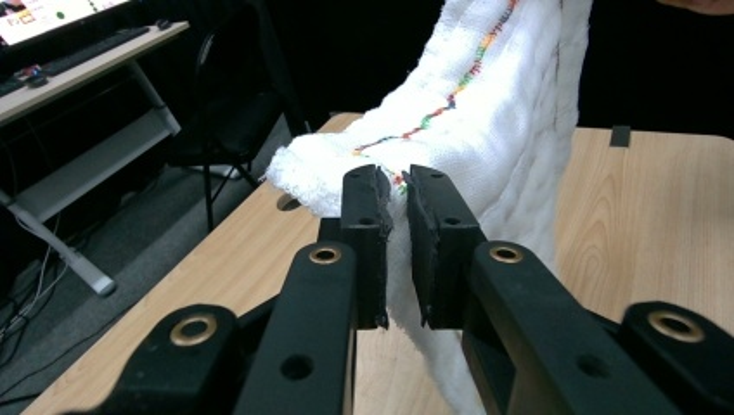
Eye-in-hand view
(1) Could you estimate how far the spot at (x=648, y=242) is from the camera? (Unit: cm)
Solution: Approx. 37.0 cm
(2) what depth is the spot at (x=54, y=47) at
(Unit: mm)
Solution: Approx. 1684 mm
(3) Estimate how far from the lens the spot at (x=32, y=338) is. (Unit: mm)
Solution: Approx. 1445 mm
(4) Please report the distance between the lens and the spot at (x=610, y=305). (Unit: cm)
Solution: Approx. 33.3 cm
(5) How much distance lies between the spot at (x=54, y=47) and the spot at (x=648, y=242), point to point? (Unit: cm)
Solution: Approx. 227.2 cm
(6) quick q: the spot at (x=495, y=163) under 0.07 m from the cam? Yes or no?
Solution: No
